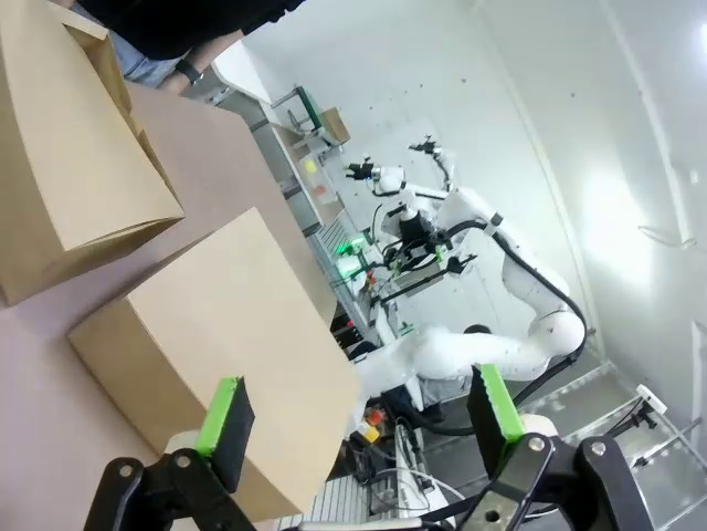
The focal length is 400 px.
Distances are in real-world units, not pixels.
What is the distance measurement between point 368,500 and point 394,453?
0.194 m

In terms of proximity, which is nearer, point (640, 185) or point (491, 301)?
point (640, 185)

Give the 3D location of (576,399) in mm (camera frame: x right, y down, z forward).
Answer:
(1965, 1133, 3037)

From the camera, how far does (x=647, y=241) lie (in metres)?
2.131

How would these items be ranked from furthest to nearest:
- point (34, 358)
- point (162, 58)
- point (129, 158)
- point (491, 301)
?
point (491, 301) > point (162, 58) > point (129, 158) > point (34, 358)

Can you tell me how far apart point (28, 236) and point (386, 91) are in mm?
3318

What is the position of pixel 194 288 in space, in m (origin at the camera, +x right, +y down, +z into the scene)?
(-0.128, 0.013, 0.306)

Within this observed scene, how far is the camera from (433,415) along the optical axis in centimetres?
224.3

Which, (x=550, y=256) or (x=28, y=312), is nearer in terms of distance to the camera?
(x=28, y=312)

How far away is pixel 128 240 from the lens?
292 mm

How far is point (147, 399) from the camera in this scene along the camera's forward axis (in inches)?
10.65

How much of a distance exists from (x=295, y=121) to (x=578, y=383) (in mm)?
3201

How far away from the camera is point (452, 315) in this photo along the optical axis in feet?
11.928

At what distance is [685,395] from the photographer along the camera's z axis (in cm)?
210.1

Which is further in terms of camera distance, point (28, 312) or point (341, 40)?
point (341, 40)

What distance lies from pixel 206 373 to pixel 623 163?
2665 millimetres

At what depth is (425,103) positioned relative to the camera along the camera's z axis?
310.7 centimetres

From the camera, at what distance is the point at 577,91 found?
2.198m

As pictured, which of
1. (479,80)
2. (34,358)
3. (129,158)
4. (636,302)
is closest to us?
(34,358)

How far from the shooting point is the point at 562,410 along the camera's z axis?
299.8cm

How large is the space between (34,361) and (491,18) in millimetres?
3534

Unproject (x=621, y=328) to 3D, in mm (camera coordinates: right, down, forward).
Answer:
(2195, 463, 2752)

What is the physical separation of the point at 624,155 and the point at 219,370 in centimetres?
262.6
